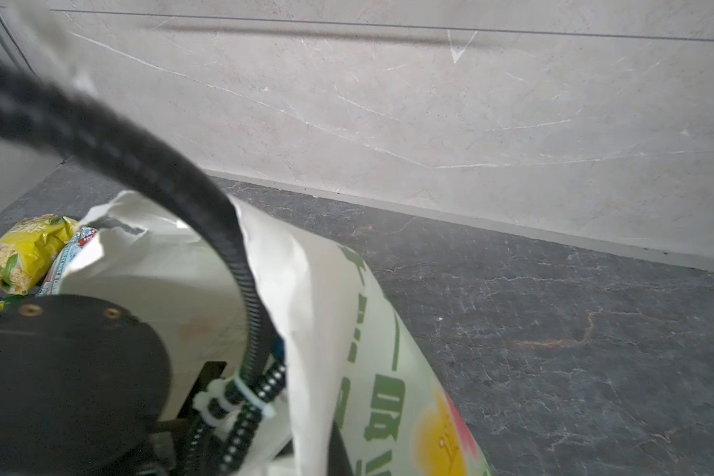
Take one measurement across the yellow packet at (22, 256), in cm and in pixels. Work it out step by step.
Physical size: about 7.8 cm
Opposite edges: (1, 237), (43, 276)
Size in pixels = sqrt((43 - 1)^2 + (276 - 237)^2) = 57 px
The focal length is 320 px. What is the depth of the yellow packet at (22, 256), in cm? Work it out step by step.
Depth = focal length * physical size / size in pixels = 320 * 7.8 / 57 = 43.8 cm
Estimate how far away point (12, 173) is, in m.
0.62
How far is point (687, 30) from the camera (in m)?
0.29
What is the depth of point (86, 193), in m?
0.56
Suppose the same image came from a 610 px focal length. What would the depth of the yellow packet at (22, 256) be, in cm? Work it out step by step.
Depth = focal length * physical size / size in pixels = 610 * 7.8 / 57 = 83.5 cm
